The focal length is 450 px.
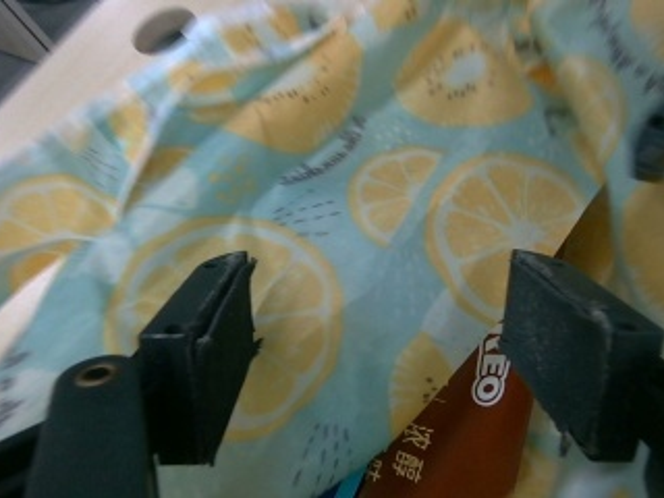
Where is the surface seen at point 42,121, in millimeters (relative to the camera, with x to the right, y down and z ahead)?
(-200, -88, 316)

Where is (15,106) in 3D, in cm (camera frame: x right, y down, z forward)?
(-22.9, -10.3, 33.1)

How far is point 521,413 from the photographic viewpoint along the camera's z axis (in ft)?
0.442

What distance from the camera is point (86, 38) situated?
0.349 m

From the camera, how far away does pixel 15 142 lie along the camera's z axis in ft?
1.023

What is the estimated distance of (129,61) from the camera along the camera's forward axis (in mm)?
325

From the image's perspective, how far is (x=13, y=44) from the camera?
137.8 centimetres

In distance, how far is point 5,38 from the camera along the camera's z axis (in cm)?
136.8

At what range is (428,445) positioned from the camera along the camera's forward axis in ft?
0.443

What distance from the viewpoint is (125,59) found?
327mm

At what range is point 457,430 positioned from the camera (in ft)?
0.446

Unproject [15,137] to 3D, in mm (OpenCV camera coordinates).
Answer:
(-218, -76, 314)
